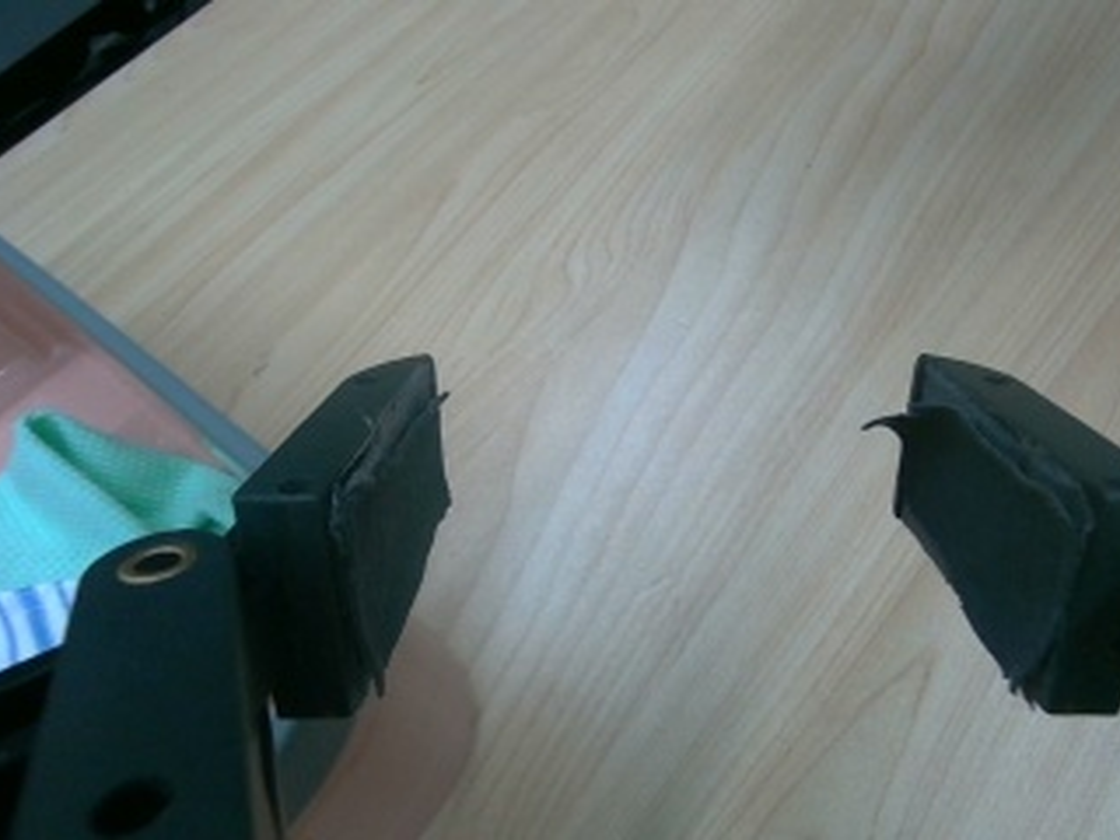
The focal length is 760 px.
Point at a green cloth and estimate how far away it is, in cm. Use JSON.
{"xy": [92, 491], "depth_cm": 21.4}
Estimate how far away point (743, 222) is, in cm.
26.2
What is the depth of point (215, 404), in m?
0.267
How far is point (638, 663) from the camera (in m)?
0.192
